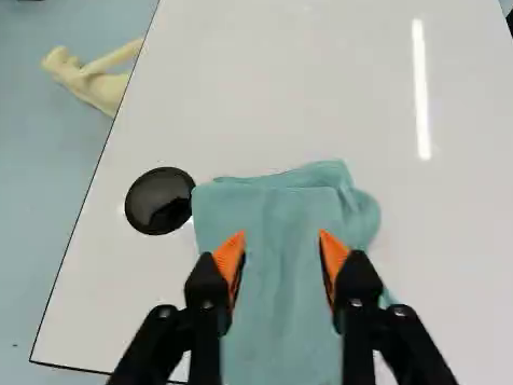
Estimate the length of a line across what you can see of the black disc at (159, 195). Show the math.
Physical size: about 8.8 cm
Endpoints: (159, 167), (159, 234)
Size in pixels = 234 - 167 = 67 px
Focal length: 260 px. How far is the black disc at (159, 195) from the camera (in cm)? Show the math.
Depth = focal length * physical size / size in pixels = 260 * 8.8 / 67 = 34.1 cm
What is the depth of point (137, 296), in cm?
28.0
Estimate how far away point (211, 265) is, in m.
0.133
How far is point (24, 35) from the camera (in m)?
1.497
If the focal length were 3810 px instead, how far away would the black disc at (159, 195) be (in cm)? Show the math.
Depth = focal length * physical size / size in pixels = 3810 * 8.8 / 67 = 500.4 cm
